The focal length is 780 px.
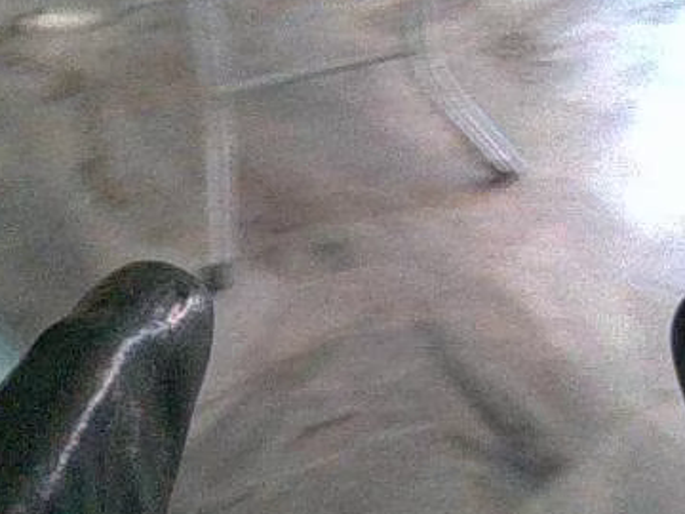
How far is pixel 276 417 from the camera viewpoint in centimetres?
88.1

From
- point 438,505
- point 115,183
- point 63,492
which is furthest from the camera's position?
point 115,183

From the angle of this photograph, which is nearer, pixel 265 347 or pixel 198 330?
pixel 198 330

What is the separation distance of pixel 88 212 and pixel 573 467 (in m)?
0.68

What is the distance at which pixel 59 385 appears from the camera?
0.07m

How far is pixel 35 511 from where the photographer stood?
0.196ft

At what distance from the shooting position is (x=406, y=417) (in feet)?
2.96

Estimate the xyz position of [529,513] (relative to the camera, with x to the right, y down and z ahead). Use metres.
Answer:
(0.211, 0.287, 0.853)

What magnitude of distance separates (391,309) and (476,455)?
217 mm

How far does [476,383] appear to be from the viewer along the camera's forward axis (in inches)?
37.20

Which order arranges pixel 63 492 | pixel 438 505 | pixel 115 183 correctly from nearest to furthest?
pixel 63 492 < pixel 438 505 < pixel 115 183

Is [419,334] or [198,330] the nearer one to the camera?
[198,330]

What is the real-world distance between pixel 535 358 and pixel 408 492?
25.5 centimetres

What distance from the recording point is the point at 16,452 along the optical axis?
0.06m

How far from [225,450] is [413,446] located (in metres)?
0.21

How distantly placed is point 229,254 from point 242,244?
2.4cm

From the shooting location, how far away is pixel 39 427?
65mm

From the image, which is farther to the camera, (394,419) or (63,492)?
(394,419)

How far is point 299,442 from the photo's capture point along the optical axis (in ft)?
2.85

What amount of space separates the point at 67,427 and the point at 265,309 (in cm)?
90.4

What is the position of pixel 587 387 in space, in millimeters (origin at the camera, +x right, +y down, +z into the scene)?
(312, 166, 968)

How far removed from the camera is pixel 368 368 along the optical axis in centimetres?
93.5

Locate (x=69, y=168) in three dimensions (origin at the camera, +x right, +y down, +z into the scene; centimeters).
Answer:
(-36.1, -11.8, 105.6)
